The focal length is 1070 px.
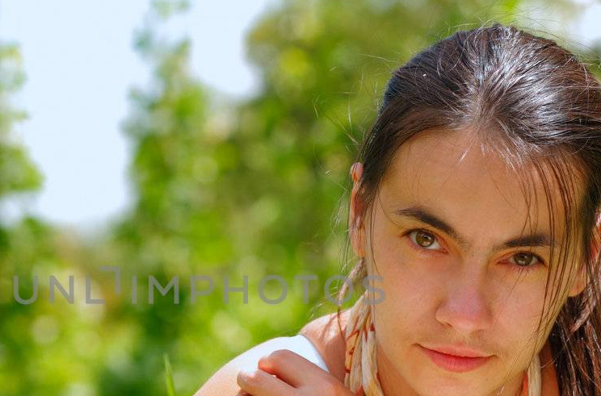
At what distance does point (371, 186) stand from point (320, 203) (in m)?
2.90

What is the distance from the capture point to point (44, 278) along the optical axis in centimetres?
460

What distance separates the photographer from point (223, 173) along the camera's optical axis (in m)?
5.51

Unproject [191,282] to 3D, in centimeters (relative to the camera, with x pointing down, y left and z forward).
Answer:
(36, 46, 448)

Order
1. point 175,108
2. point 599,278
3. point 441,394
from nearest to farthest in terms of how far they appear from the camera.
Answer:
point 441,394 < point 599,278 < point 175,108

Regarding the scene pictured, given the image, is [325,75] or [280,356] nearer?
[280,356]

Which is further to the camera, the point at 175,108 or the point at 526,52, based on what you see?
the point at 175,108

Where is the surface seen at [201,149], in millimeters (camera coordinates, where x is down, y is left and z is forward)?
(-216, 442, 4791)

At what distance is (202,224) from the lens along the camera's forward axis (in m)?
4.63

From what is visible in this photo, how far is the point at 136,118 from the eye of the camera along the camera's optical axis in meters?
4.65

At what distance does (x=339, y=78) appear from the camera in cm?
468

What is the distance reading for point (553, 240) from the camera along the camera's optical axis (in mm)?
1672

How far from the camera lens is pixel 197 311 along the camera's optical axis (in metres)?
4.48

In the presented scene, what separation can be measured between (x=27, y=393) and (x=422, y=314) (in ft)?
9.65

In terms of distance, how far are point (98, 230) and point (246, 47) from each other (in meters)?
4.13

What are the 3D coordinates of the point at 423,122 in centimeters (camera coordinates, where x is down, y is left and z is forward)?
(-12, -19, 172)

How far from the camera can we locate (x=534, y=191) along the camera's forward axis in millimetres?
1663

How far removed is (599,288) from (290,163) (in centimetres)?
279

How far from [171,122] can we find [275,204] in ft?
2.29

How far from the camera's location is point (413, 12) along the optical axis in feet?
48.0

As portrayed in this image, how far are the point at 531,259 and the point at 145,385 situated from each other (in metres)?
2.51

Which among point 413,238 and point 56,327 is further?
point 56,327

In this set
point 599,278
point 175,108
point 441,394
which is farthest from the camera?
point 175,108
